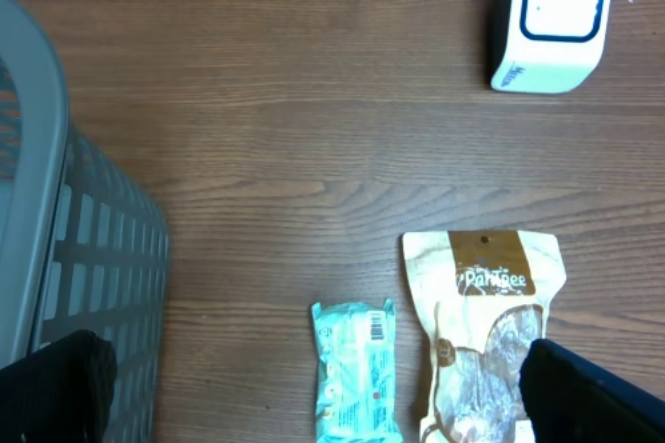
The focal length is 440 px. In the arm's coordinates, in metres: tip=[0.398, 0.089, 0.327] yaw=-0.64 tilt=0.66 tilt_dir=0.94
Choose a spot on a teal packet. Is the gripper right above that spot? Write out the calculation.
Teal packet: at (355, 327)
Going straight down, the gripper lands at: (315, 308)
Offset right in the picture ≈ 0.037 m
Offset up in the picture ≈ -0.016 m
Picture right, in the arm's axes = (cos(yaw), sin(yaw)) = (cos(-0.64), sin(-0.64)) = (0.802, -0.597)
Picture up, in the arm's axes = (-sin(yaw), cos(yaw)) = (0.597, 0.802)
Move = offset right · picture right + offset up · picture up = 0.037 · (0.802, -0.597) + (-0.016) · (0.597, 0.802) = (0.020, -0.035) m
New position = tip + move = (0.398, 0.089) + (0.020, -0.035) = (0.418, 0.054) m
Distance to move = √(0.020² + (-0.035)²) = 0.040 m
Lined up (within 0.02 m)? 0.040 ≥ 0.02, so no
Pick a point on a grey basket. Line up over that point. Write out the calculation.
Grey basket: at (26, 230)
Going straight down, the gripper lands at: (315, 308)
Offset right in the picture ≈ -0.101 m
Offset up in the picture ≈ 0.034 m
Picture right, in the arm's axes = (cos(yaw), sin(yaw)) = (cos(-0.64), sin(-0.64)) = (0.802, -0.597)
Picture up, in the arm's axes = (-sin(yaw), cos(yaw)) = (0.597, 0.802)
Move = offset right · picture right + offset up · picture up = -0.101 · (0.802, -0.597) + 0.034 · (0.597, 0.802) = (-0.061, 0.088) m
New position = tip + move = (0.398, 0.089) + (-0.061, 0.088) = (0.337, 0.177) m
Distance to move = √((-0.061)² + 0.088²) = 0.107 m
Lined up before moving (within 0.02 m)? 0.107 ≥ 0.02, so no
